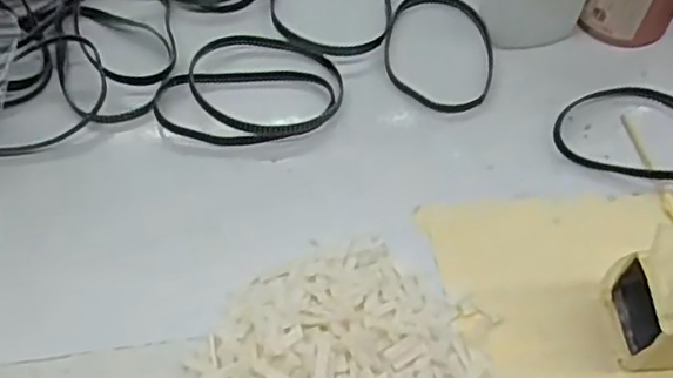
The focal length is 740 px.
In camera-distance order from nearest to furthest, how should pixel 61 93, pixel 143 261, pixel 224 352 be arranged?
pixel 224 352
pixel 143 261
pixel 61 93

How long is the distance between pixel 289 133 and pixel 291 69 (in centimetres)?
3.1

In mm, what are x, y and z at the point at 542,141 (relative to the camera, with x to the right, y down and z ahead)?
(84, -19, 305)

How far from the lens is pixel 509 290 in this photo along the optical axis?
26.7 cm

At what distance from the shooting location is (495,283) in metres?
0.267

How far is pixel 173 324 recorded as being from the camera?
0.253 m

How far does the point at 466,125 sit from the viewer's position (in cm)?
31.1

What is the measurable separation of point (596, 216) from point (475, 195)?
0.047 metres

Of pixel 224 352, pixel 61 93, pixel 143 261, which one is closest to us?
pixel 224 352

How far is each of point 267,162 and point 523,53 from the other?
130 millimetres

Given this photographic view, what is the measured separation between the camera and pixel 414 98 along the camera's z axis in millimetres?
317

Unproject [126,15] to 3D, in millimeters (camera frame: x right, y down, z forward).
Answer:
(-95, -78, 331)

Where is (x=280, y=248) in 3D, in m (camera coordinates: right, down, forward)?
(-0.021, 0.022, 0.271)

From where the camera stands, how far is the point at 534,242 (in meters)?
0.280

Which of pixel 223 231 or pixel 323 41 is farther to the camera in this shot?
pixel 323 41

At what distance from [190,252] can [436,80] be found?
0.131 m

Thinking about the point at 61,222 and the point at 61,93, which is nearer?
the point at 61,222

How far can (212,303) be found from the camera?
256 millimetres

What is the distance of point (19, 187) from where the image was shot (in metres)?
0.277

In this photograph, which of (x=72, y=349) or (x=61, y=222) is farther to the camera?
(x=61, y=222)

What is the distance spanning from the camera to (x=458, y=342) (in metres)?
0.253

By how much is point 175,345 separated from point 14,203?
0.085m
